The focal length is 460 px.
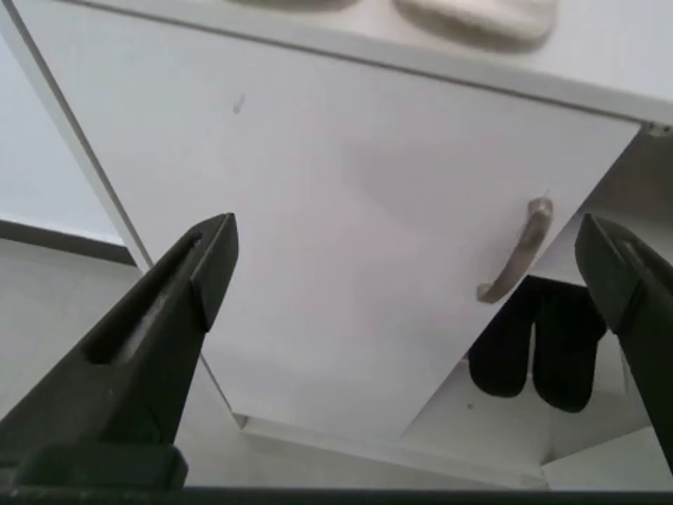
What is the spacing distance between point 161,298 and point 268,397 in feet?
1.94

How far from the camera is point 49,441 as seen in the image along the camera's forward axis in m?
0.07

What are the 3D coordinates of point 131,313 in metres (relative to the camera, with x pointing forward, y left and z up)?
(0.089, 0.038, -0.011)

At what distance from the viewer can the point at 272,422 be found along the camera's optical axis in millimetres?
797

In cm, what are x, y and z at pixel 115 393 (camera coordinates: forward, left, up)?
(7.3, 3.3, -2.1)

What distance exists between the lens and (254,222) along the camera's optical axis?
0.32 m

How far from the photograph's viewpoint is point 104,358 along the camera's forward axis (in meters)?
0.08

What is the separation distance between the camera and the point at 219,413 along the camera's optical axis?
0.81 meters

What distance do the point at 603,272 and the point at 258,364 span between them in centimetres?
48.6

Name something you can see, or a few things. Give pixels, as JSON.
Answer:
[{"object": "black slippers", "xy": [550, 347]}]

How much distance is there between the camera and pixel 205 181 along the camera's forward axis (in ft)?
0.97

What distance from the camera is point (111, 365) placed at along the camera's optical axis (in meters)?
0.08

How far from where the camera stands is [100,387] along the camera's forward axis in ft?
0.24
